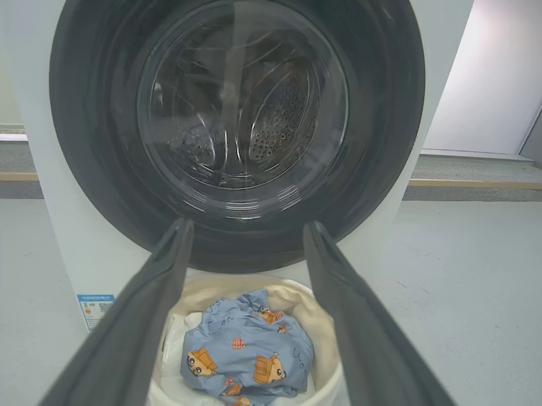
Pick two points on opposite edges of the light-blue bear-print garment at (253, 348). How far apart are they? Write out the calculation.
Real size ≈ 20.9 cm
Endpoints: (181, 365), (308, 336)
Size in the image = √((308 - 181)² + (365 - 336)²) = 130 px
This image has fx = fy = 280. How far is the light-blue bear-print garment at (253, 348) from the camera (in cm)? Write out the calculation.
Distance from the camera = focal length × real size / size in the image = 280 × 20.9 / 130 = 45.0 cm
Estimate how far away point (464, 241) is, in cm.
108.0
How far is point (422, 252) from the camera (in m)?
0.99
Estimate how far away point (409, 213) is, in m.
1.24
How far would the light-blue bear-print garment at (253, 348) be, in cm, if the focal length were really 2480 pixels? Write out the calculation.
Distance from the camera = focal length × real size / size in the image = 2480 × 20.9 / 130 = 398.7 cm
